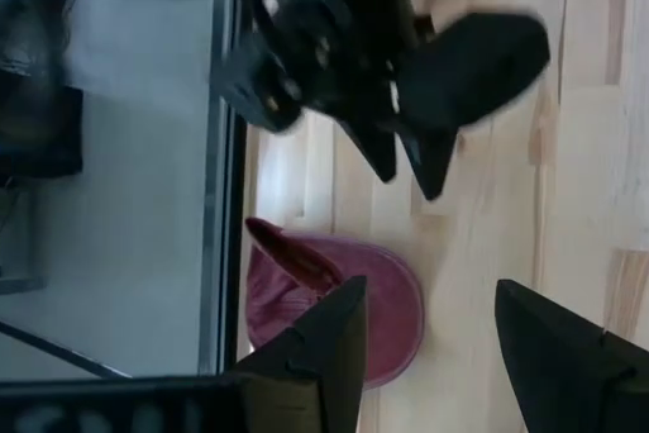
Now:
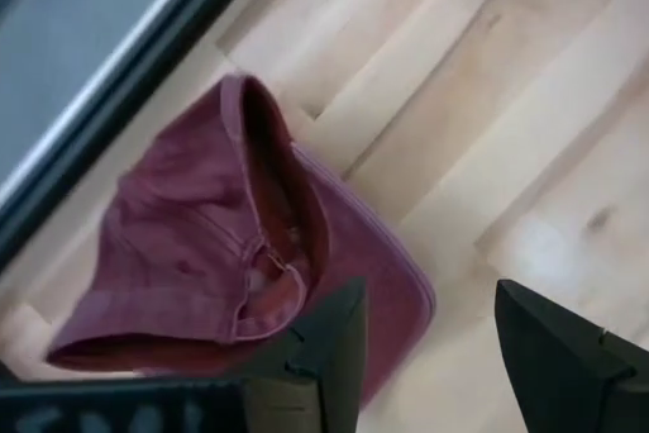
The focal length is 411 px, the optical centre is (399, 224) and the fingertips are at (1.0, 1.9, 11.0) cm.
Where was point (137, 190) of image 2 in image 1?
[251, 309]
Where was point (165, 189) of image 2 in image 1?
[262, 300]
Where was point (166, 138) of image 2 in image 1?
[251, 276]
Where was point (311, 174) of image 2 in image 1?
[308, 241]
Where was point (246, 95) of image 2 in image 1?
[249, 226]
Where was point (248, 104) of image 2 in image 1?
[252, 229]
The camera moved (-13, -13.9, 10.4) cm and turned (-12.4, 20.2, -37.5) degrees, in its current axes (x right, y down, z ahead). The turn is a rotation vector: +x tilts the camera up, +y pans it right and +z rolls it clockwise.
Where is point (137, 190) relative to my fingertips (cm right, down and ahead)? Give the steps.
Match in image 1: (251, 309)
Lens distortion: small
Without the rotation = (251, 309) rotated by (12.4, -20.2, 37.5) degrees = (66, 46)
Shift in y = 46 - 190 = -144 px
Pixels from centre = 46 - 224 = -178 px
Depth = (focal length * move down - pixels from centre * move ahead) / shift = (411 * (-13.9) - (-178) * 10.4) / (-144) = (-5712.9 - (-1851.2)) / (-144) = -3861.7 / (-144) = 26.8 cm
Right of the camera: about -17.3 cm
Down from the camera: about -2.3 cm
From the fingertips = (right, down, depth) - fingertips = (-17.3, -2.3, 26.8) - (1.0, 1.9, 11.0) = (-18.3, -4.2, 15.8) cm
Is that point where the fingertips would close? no
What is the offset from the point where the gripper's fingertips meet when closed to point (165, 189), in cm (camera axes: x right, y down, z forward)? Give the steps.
Match in image 1: (262, 300)
Lens distortion: small
Without the rotation = (262, 300) rotated by (12.4, -20.2, 37.5) degrees = (87, 47)
Shift in y = 47 - 189 = -142 px
Pixels from centre = 47 - 224 = -177 px
Depth = (focal length * move down - pixels from centre * move ahead) / shift = (411 * (-13.9) - (-177) * 10.4) / (-142) = (-5712.9 - (-1840.8)) / (-142) = -3872.1 / (-142) = 27.3 cm
Right of the camera: about -15.7 cm
Down from the camera: about -2.4 cm
From the fingertips = (right, down, depth) - fingertips = (-15.7, -2.4, 27.3) - (1.0, 1.9, 11.0) = (-16.7, -4.3, 16.3) cm
Is that point where the fingertips would close? no
